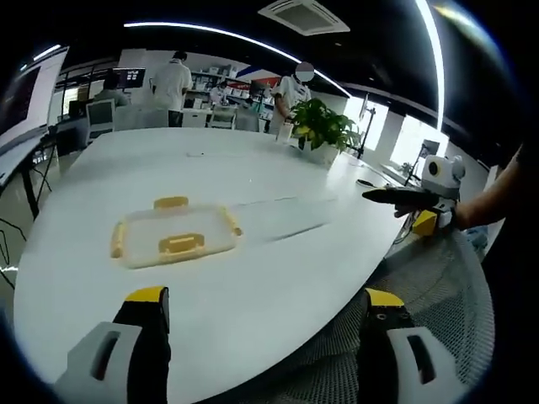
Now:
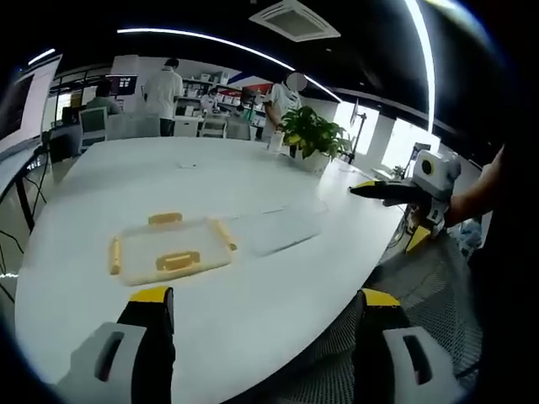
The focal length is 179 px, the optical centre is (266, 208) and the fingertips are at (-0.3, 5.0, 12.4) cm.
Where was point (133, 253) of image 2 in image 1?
[137, 236]
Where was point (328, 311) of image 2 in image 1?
[334, 306]
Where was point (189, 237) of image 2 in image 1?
[195, 221]
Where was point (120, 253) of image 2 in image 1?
[123, 236]
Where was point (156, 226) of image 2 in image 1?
[161, 211]
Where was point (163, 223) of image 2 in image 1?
[169, 207]
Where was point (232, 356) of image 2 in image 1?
[231, 347]
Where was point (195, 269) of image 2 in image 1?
[199, 253]
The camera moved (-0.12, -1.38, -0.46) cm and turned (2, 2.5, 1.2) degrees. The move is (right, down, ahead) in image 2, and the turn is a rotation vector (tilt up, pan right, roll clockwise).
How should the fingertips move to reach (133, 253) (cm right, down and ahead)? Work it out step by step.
Match in image 1: (137, 236)
Lens distortion: too large to triangulate
Depth by eye ≈ 20.8 cm
Right of the camera ≈ -20.1 cm
Down from the camera ≈ 6.8 cm
From the fingertips = (right, down, depth) − fingertips = (-20.1, 6.8, 20.8) − (-0.3, 5.0, 12.4) = (-19.8, 1.8, 8.4) cm
Between the fingers? no
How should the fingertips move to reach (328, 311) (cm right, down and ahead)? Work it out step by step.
Match in image 1: (334, 306)
Lens distortion: too large to triangulate
Depth by eye ≈ 21.6 cm
Right of the camera ≈ 9.0 cm
Down from the camera ≈ 14.9 cm
From the fingertips = (right, down, depth) − fingertips = (9.0, 14.9, 21.6) − (-0.3, 5.0, 12.4) = (9.3, 9.9, 9.2) cm
Between the fingers? no
